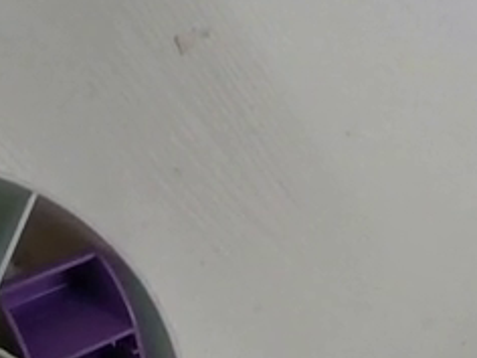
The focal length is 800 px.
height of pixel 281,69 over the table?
0.000 m

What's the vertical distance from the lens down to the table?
0.298 m

